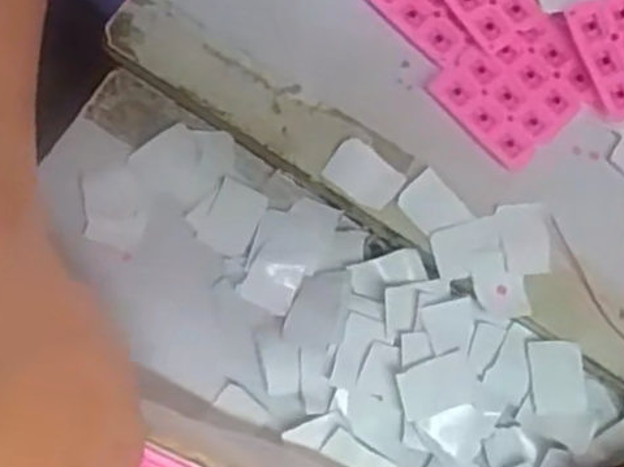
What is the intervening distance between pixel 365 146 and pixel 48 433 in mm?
165

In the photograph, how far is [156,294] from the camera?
32.6 centimetres

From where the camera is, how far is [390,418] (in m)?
0.315

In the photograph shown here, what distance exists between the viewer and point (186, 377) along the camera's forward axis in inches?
12.52

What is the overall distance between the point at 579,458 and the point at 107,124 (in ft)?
0.770

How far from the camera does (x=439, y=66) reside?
0.332 meters

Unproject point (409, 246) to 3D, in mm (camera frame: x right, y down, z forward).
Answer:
(39, 5, 320)

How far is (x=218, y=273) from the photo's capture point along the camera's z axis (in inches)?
12.90

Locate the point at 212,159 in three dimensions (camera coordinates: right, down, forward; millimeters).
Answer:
(-41, -31, 334)

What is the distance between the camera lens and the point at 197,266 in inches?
12.92

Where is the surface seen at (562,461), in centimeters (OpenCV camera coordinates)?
(9.8, 8.9, 30.6)

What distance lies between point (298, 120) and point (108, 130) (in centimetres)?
8.0

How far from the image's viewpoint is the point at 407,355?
31.1cm

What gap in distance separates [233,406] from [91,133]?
127 millimetres

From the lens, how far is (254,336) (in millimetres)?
321

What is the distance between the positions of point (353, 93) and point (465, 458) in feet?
0.505

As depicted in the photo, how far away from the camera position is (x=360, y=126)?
1.074 feet

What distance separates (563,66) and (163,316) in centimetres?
19.3
